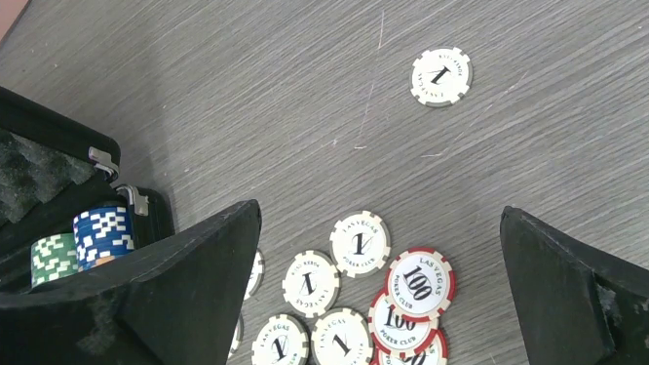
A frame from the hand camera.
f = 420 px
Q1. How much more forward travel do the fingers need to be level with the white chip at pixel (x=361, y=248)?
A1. 40 millimeters.

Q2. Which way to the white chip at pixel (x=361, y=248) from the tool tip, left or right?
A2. Left.

